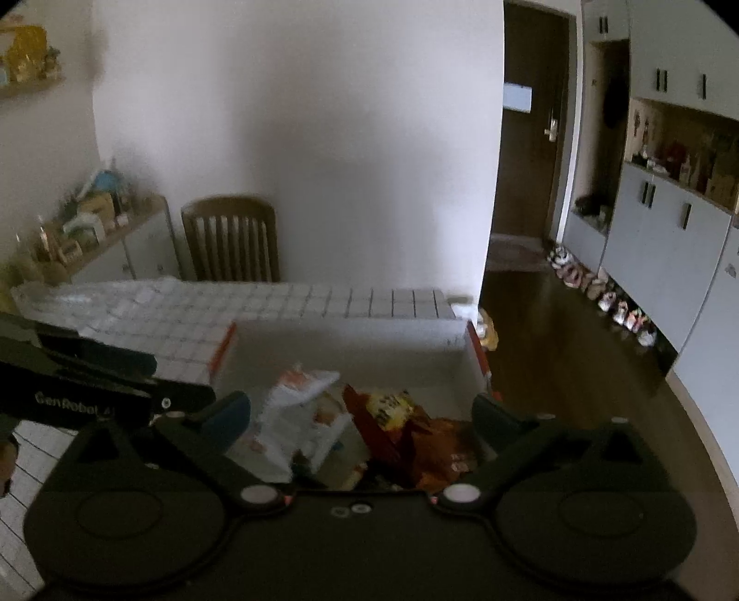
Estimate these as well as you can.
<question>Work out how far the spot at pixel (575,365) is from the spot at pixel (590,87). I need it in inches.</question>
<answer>Approximately 85.5 in.</answer>
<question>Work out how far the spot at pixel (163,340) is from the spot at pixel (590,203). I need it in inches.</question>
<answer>Approximately 114.8 in.</answer>
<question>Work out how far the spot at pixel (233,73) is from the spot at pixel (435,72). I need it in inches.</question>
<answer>Approximately 27.1 in.</answer>
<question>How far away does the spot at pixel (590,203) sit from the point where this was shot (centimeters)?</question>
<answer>I'd say 222.4 cm.</answer>
